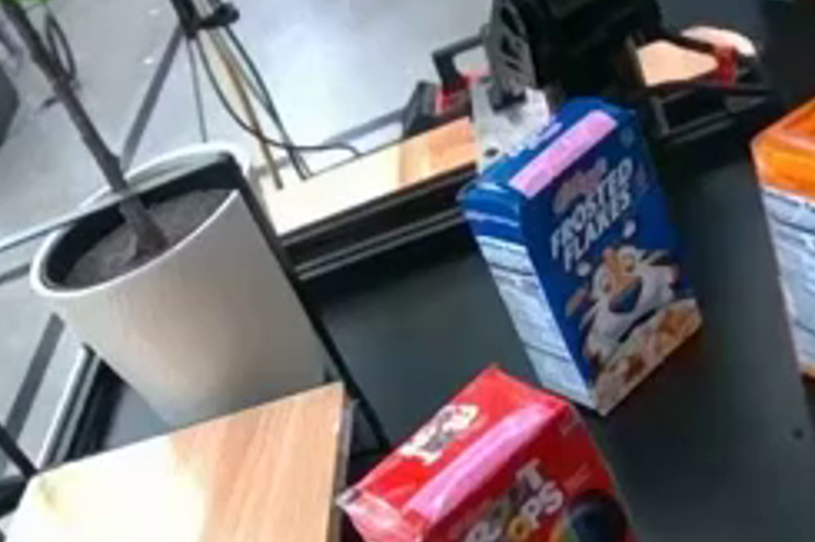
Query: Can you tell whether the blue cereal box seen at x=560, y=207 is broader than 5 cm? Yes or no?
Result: Yes
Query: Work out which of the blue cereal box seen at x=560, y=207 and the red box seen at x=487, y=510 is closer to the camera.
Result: red box
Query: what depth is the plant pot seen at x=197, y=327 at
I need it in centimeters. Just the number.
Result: 54.5
